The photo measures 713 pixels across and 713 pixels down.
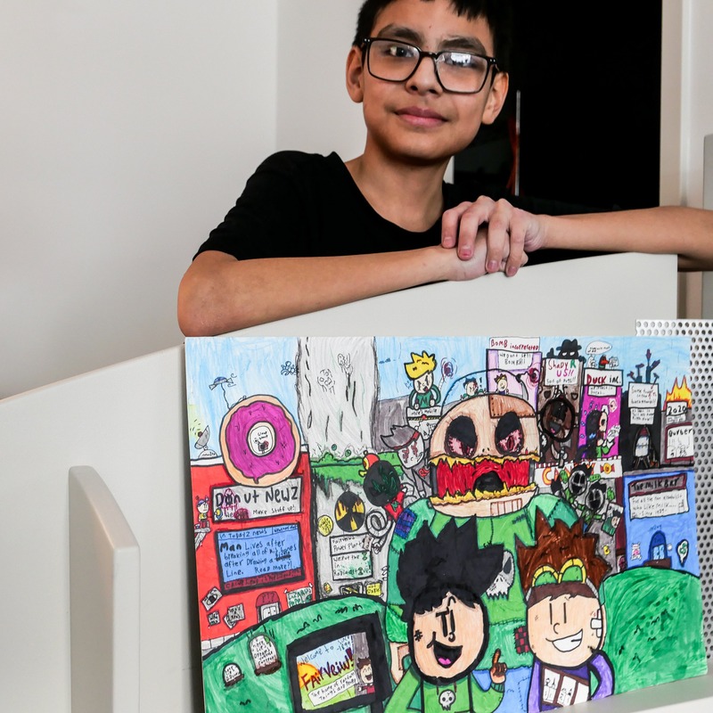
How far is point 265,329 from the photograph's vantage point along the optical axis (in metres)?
0.57

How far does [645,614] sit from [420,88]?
59 centimetres

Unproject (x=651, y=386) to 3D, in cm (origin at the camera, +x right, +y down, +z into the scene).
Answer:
(26, 3, 70)

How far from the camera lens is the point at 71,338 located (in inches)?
81.1

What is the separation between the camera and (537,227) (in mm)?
724

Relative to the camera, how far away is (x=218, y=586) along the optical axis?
20.5 inches

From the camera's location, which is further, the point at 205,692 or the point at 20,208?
the point at 20,208

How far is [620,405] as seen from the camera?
68 centimetres

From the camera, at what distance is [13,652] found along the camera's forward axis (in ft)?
1.70

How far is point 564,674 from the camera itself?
24.1 inches

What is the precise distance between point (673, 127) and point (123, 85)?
1479 mm

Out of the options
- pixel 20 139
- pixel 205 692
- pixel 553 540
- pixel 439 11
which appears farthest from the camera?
pixel 20 139

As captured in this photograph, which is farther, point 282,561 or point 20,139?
point 20,139

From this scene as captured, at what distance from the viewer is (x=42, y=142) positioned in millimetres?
1982

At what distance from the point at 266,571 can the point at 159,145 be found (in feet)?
5.91

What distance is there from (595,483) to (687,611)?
0.48 ft

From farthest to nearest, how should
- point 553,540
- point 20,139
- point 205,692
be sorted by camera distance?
1. point 20,139
2. point 553,540
3. point 205,692

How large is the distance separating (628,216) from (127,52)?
1.68 meters

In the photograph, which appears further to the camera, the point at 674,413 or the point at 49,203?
the point at 49,203

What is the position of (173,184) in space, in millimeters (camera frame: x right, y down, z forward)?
(-499, -467, 2154)

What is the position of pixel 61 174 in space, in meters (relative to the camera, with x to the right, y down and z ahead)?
(-0.75, -0.46, 2.01)

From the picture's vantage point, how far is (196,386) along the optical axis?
0.53m

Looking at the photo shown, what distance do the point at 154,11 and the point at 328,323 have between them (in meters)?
1.81
